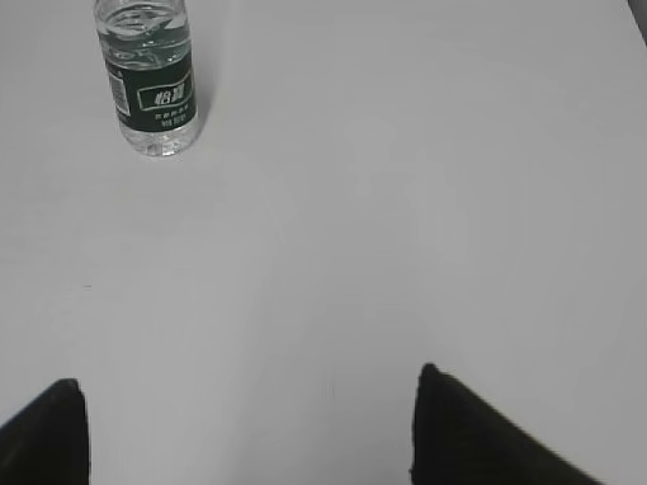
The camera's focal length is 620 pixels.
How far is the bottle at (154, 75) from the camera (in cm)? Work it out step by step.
Actual span ~ 5.7 cm
Endpoints: (110, 81), (193, 71)
Apparent span = sqrt((193 - 110)**2 + (81 - 71)**2) = 84 px
Depth = focal length * actual span / apparent span = 620 * 5.7 / 84 = 42.1 cm
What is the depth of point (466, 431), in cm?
9.5
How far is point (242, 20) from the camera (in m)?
0.584
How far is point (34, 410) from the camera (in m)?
0.102
